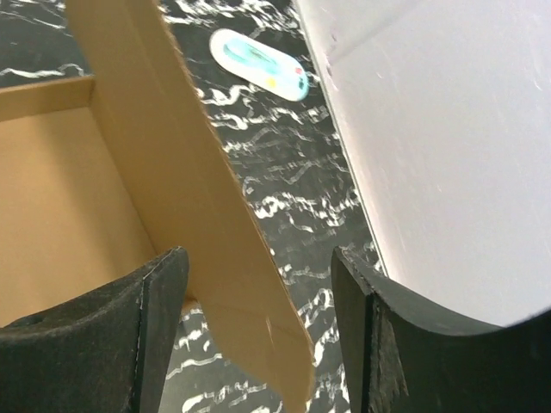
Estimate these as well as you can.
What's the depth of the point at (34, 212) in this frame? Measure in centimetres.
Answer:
38.1 cm
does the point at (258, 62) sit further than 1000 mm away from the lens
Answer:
Nope
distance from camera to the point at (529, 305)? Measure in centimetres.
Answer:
47.7 cm
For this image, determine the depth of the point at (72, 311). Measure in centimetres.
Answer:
8.2 cm
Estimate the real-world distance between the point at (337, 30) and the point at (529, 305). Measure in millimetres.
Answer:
499 mm
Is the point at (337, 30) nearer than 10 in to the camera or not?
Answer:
Nope
